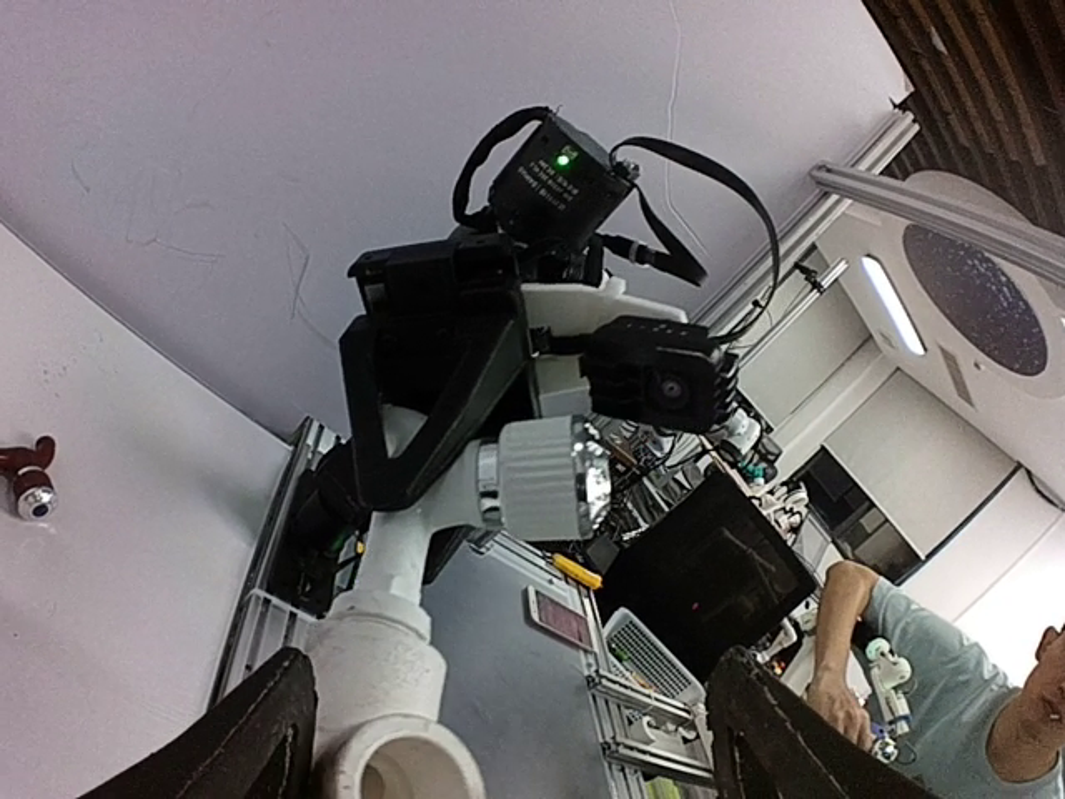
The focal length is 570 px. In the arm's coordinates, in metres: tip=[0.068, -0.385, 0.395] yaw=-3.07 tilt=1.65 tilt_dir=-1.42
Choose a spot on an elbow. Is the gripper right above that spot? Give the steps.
Elbow: pixel (393, 734)
Going straight down, the gripper lands at: (418, 743)
Gap right in the image ≈ -0.006 m
Gap up in the image ≈ -0.002 m
Image right, in the arm's axes = (cos(yaw), sin(yaw)) = (cos(-3.07), sin(-3.07)) = (-0.997, -0.072)
Image up, in the arm's axes = (-sin(yaw), cos(yaw)) = (0.072, -0.997)
Move = gap right · image right + gap up · image up = -0.006 · (-0.997, -0.072) + (-0.002) · (0.072, -0.997) = (0.006, 0.002) m
New position = tip + move = (0.068, -0.385) + (0.006, 0.002) = (0.074, -0.383) m
Length of the move = √(0.006² + 0.002²) = 0.006 m
Lined up (within 0.02 m)? 0.006 < 0.02, so yes
